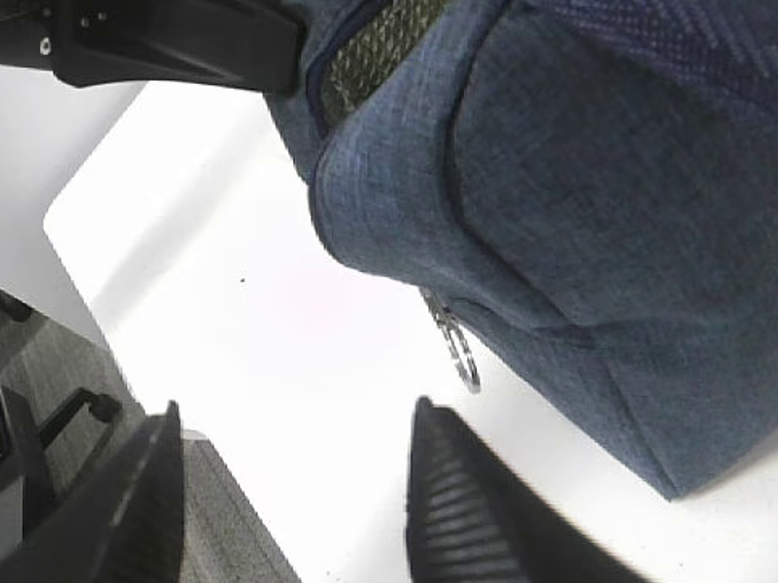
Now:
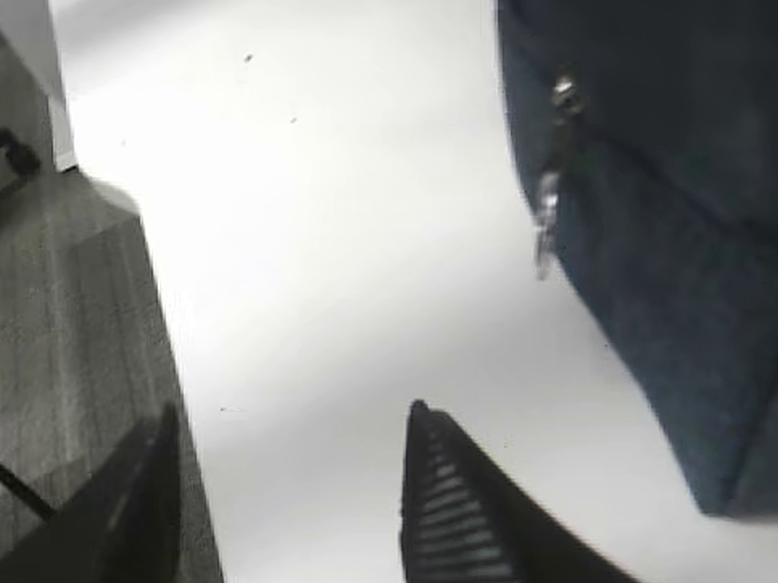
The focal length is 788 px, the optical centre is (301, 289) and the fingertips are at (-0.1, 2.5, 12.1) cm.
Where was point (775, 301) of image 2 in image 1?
[585, 362]
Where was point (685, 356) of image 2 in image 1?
[580, 406]
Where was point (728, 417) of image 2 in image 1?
[624, 434]
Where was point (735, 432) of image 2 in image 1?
[634, 442]
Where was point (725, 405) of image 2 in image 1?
[617, 428]
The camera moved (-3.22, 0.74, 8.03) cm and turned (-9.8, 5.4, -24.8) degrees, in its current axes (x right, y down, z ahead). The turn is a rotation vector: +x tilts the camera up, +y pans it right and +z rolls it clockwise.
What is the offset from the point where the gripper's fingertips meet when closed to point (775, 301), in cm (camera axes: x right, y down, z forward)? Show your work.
Match in image 1: (585, 362)
Lens distortion: small
Without the rotation = (585, 362) rotated by (9.8, -5.4, 24.8) degrees = (477, 323)
Disparity in x = 477 - 775 = -298 px
Pixels from centre = 477 - 301 = 176 px
Depth = (focal length * move right - pixels from centre * move ahead) / disparity = (788 * (-3.22) - 176 * 8.03) / (-298) = (-2537.36 - 1413.28) / (-298) = -3950.64 / (-298) = 13.3 cm
Right of the camera = (x - centre x) * depth / focal length = (775 - 301) * 13.3 / 788 = 8.0 cm
Down from the camera = (y - centre y) * depth / focal length = (301 - 289) * 13.3 / 788 = 0.2 cm
Offset = (right, down, depth) - fingertips = (8.0, 0.2, 13.3) - (-0.1, 2.5, 12.1) = (8.1, -2.3, 1.2) cm
Would closing now pinch that exact spot? no
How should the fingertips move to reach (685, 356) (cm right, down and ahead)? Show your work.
Match in image 1: (580, 406)
Lens distortion: small
Without the rotation = (580, 406) rotated by (9.8, -5.4, 24.8) degrees = (453, 359)
Disparity in x = 453 - 685 = -232 px
Pixels from centre = 453 - 301 = 152 px
Depth = (focal length * move right - pixels from centre * move ahead) / disparity = (788 * (-3.22) - 152 * 8.03) / (-232) = (-2537.36 - 1220.56) / (-232) = -3757.92 / (-232) = 16.2 cm
Right of the camera = (x - centre x) * depth / focal length = (685 - 301) * 16.2 / 788 = 7.9 cm
Down from the camera = (y - centre y) * depth / focal length = (356 - 289) * 16.2 / 788 = 1.4 cm
Offset = (right, down, depth) - fingertips = (7.9, 1.4, 16.2) - (-0.1, 2.5, 12.1) = (8.0, -1.1, 4.1) cm
Would closing now pinch that exact spot? no
